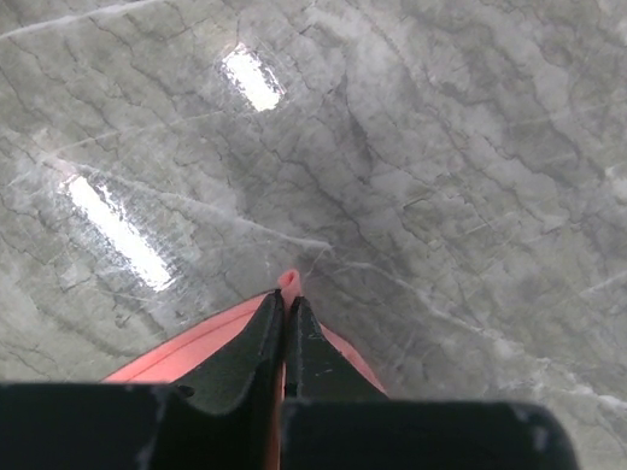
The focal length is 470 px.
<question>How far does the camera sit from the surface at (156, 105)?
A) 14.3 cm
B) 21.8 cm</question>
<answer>A</answer>
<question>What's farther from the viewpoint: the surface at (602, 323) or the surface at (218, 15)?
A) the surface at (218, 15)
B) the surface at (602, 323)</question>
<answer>B</answer>
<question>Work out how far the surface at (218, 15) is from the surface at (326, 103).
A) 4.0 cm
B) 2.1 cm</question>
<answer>A</answer>
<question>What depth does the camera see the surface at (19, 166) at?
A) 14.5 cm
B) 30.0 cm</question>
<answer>A</answer>
